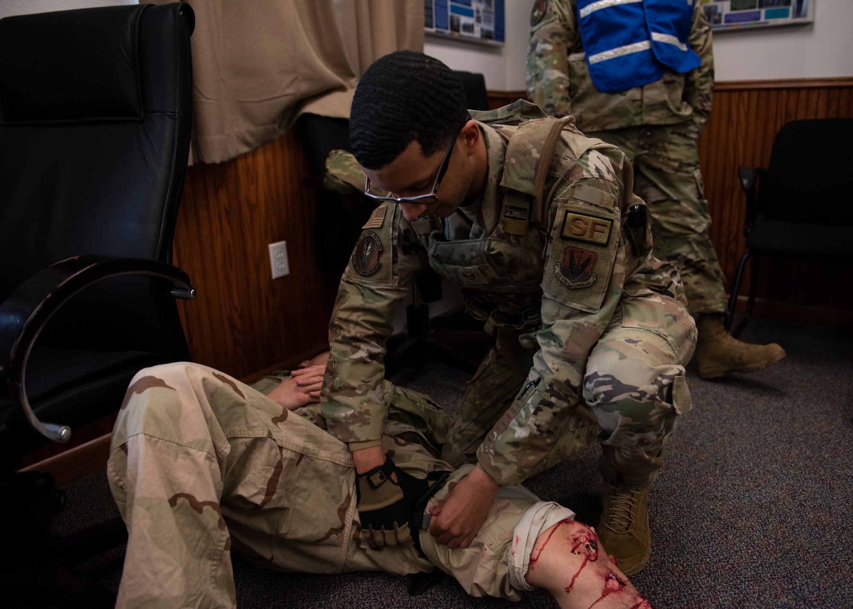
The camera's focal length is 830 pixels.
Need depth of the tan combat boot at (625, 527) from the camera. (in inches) 50.5in
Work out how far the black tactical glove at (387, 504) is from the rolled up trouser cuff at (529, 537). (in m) 0.211m
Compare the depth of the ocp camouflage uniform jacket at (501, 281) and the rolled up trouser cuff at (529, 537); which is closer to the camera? the rolled up trouser cuff
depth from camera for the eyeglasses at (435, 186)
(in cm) 110.4cm
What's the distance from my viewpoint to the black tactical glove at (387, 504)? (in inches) 46.9in
